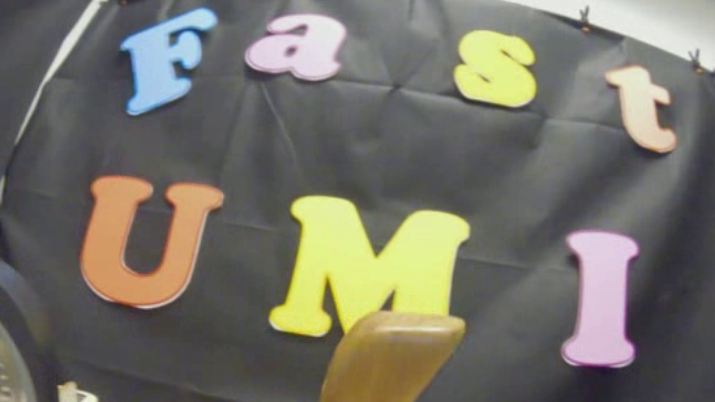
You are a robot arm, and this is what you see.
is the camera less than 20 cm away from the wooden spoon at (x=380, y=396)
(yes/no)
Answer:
Yes
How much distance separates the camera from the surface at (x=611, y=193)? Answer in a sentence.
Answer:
I'd estimate 84.4 cm.
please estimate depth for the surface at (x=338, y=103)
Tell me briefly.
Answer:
Somewhere near 91.8 cm.
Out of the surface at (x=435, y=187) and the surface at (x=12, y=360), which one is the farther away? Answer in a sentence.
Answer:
I think the surface at (x=435, y=187).
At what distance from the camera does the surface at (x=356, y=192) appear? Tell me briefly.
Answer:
Maybe 85.4 cm.
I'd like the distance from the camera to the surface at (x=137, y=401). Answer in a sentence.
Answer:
I'd say 65.9 cm.
